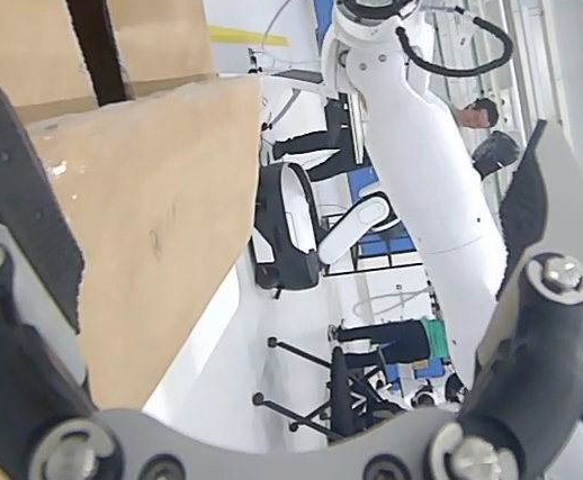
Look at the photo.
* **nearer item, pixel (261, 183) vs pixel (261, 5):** pixel (261, 183)
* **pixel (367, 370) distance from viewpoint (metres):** 3.8
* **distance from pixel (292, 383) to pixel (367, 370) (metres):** 0.5
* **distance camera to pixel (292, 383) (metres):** 3.6
